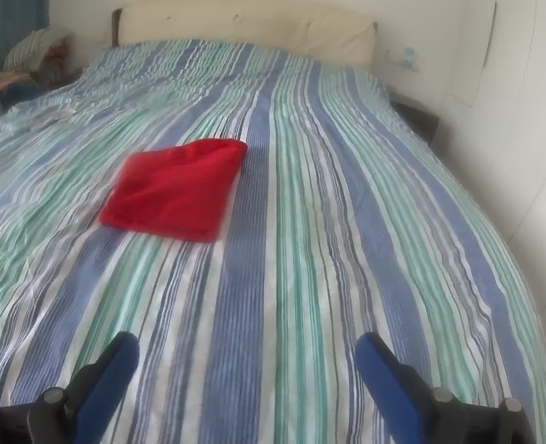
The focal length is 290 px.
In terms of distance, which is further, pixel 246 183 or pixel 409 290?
pixel 246 183

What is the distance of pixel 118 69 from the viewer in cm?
127.2

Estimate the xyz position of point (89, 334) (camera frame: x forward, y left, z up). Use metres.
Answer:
(0.232, 0.188, -0.113)

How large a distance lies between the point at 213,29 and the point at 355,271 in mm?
1664

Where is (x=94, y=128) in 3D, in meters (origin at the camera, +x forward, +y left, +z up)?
(0.653, 0.486, 0.278)

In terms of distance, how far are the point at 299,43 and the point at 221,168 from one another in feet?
4.587

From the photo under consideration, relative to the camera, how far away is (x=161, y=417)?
0.186 m

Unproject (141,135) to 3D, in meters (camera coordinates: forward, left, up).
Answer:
(0.622, 0.311, 0.220)

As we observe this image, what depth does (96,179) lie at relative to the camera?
457 millimetres

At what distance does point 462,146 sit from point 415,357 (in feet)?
5.927

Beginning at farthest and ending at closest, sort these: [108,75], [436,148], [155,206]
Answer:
[436,148], [108,75], [155,206]

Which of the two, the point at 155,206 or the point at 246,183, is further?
the point at 246,183

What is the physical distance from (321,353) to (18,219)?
0.507 m

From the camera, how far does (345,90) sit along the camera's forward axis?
49.35 inches

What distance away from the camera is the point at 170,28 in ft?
4.566

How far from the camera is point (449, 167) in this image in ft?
5.501

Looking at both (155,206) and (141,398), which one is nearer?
(141,398)

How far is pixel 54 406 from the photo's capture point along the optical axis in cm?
4.9

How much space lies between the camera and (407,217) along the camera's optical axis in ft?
1.581

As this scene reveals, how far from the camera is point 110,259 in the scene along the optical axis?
318mm

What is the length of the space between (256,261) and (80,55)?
2.375 meters

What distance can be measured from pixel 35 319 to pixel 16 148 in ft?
2.193

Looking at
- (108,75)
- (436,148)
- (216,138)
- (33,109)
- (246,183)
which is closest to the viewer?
(246,183)
